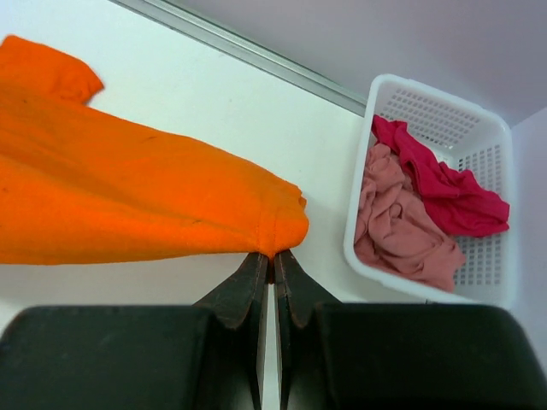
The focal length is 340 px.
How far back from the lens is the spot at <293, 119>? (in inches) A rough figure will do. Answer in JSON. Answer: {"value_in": 24}
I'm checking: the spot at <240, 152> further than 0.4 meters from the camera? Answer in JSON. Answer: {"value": true}
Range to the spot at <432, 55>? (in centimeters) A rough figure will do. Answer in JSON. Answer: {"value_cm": 54}
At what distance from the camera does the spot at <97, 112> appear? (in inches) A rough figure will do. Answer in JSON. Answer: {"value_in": 20}
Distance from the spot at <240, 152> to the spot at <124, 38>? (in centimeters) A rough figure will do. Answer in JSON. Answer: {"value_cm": 30}
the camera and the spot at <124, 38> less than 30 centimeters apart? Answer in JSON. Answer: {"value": false}
